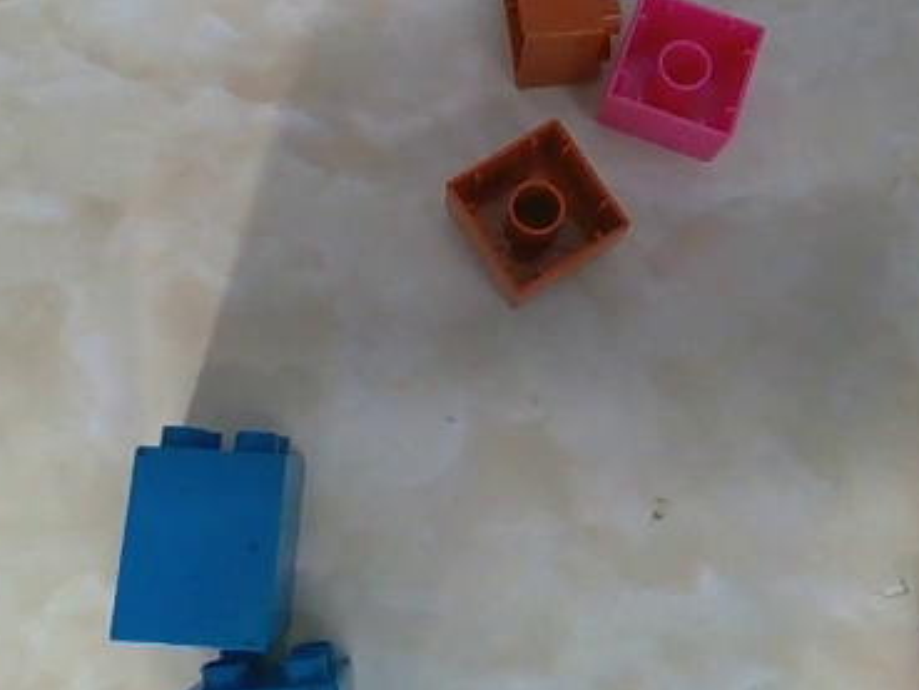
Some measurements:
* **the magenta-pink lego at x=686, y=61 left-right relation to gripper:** Right.
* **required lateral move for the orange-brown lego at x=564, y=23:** Right.
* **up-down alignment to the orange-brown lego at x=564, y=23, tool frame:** Up: 0.8 cm.
